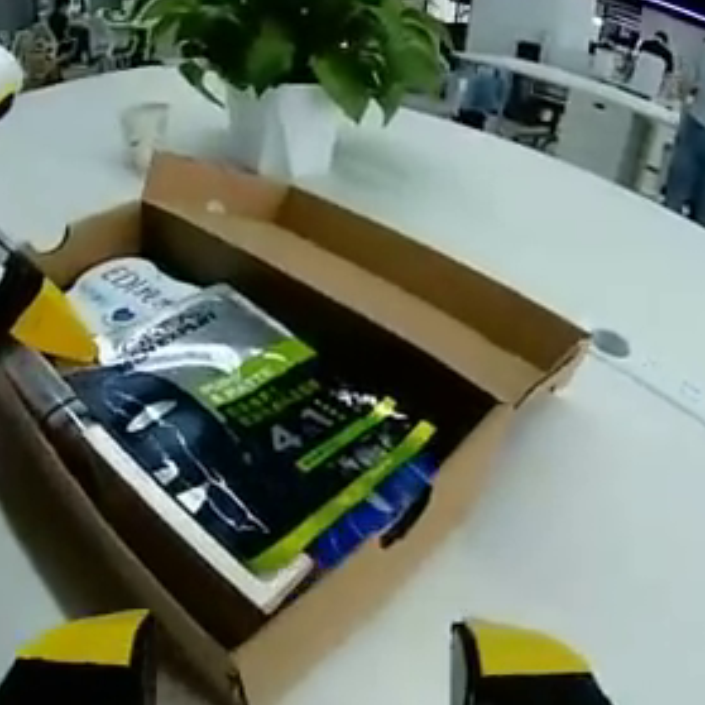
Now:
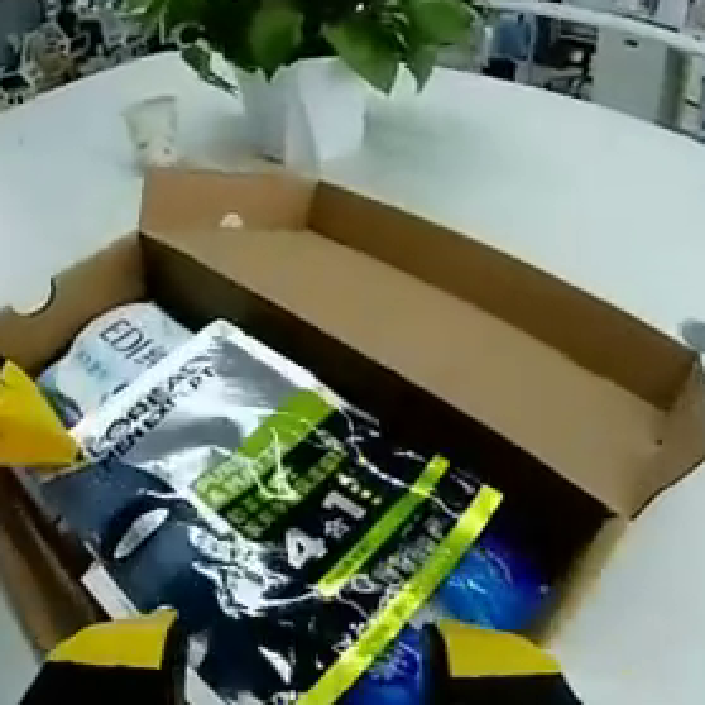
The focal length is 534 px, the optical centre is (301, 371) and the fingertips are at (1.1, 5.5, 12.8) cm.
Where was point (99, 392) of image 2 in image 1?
[99, 317]
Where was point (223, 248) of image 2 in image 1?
[213, 223]
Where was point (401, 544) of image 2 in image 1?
[361, 447]
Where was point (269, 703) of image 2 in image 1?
[242, 533]
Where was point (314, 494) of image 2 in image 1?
[293, 407]
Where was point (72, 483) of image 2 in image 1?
[89, 378]
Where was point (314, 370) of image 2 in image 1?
[290, 326]
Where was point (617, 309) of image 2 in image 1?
[527, 300]
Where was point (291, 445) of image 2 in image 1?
[277, 373]
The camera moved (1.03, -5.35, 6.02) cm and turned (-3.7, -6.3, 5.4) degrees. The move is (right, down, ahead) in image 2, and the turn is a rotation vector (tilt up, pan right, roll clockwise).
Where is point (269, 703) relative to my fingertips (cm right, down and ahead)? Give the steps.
Same point in image 1: (242, 533)
Lens distortion: too large to triangulate
Depth ~ 13.5 cm
Right of the camera ~ -0.9 cm
Down from the camera ~ 9.8 cm
From the fingertips = (right, down, depth) - fingertips = (-0.9, 9.8, 13.5) - (1.1, 5.5, 12.8) = (-2.0, 4.3, 0.7) cm
Between the fingers? no
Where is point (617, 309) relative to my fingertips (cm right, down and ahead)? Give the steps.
Same point in image 1: (527, 300)
Lens distortion: large, but it mostly cancels out here
Without the rotation = (527, 300) rotated by (3.7, 6.3, -5.4) degrees = (593, 234)
Shift in y = 234 - 309 = -75 px
Pixels from centre = 234 - 371 = -137 px
Depth = (focal length * move down - pixels from centre * move ahead) / shift = (534 * (-5.35) - (-137) * 6.02) / (-75) = (-2856.9 - (-824.74)) / (-75) = -2032.16 / (-75) = 27.1 cm
Right of the camera ~ 18.5 cm
Down from the camera ~ -3.7 cm
From the fingertips = (right, down, depth) - fingertips = (18.5, -3.7, 27.1) - (1.1, 5.5, 12.8) = (17.4, -9.2, 14.3) cm
Between the fingers? no
